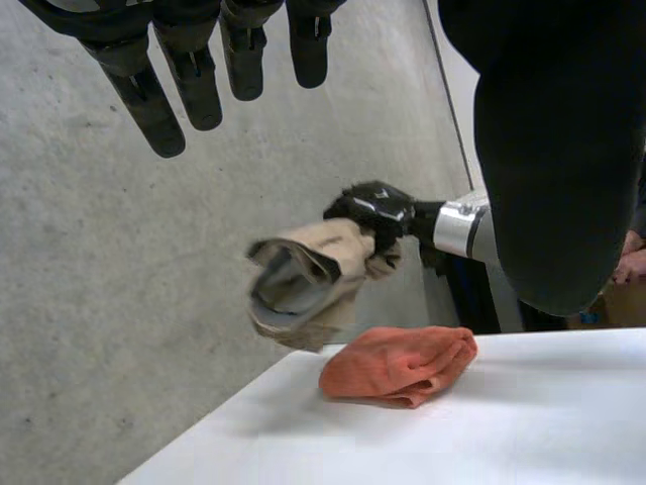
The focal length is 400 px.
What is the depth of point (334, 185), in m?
1.284
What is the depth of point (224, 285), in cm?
84.8
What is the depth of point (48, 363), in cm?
56.4
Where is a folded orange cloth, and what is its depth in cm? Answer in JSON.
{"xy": [399, 367], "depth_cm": 54.1}
